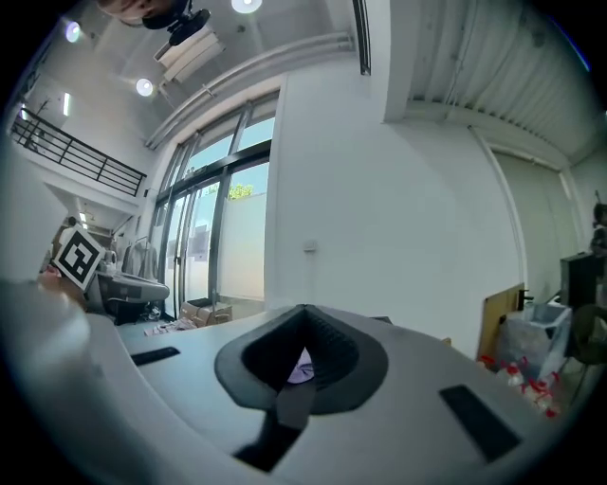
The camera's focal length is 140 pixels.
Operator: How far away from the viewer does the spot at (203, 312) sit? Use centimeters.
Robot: 106 centimeters.
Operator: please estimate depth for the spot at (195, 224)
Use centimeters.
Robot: 205 centimeters.
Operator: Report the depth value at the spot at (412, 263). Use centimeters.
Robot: 85 centimeters.
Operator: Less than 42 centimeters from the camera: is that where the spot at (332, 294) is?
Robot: No.
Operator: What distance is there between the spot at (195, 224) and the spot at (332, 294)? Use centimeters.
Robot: 239 centimeters.
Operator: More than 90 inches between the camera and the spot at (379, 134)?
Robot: No.
